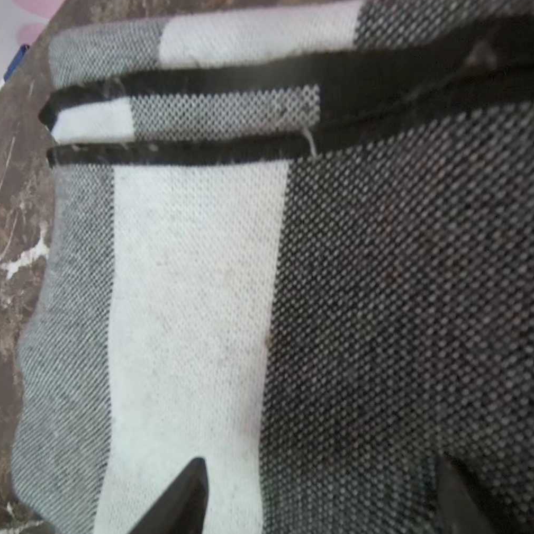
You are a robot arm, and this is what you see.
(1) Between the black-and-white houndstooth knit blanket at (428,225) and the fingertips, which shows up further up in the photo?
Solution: the black-and-white houndstooth knit blanket at (428,225)
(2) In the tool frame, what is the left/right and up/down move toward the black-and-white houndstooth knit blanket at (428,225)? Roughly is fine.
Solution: 0.03 m right and 0.06 m up
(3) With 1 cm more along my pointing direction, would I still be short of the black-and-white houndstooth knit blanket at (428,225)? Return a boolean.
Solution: true
